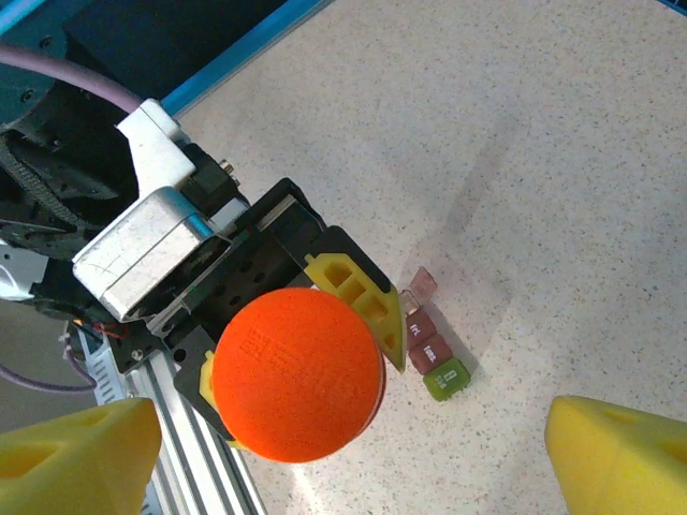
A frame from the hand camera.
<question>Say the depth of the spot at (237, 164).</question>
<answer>From the lens, the spot at (237, 164) is about 60.7 cm away.</answer>
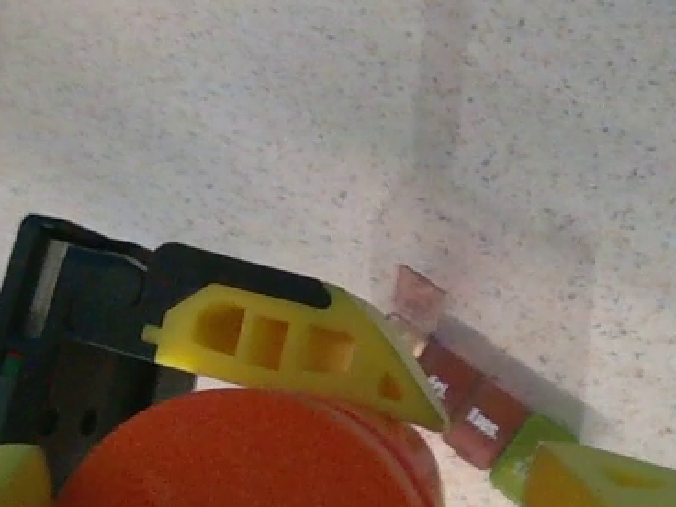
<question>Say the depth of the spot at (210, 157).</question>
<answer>From the lens, the spot at (210, 157) is about 47.4 cm away.</answer>
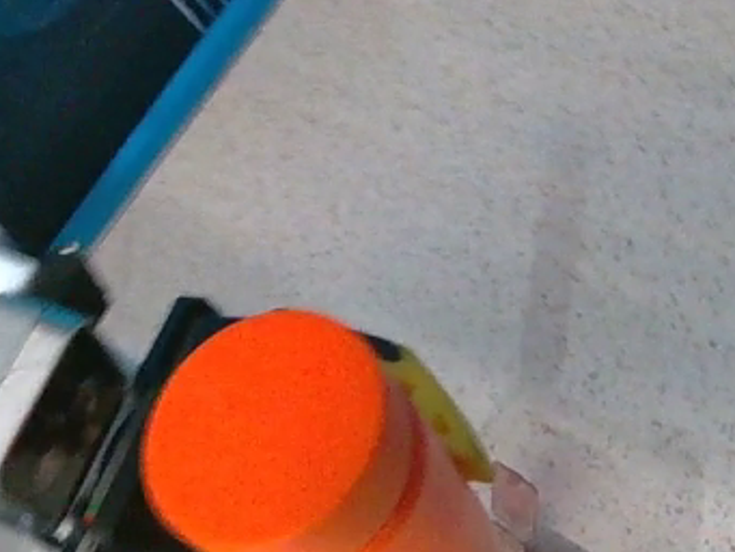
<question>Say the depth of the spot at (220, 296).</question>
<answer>From the lens, the spot at (220, 296) is about 64.1 cm away.</answer>
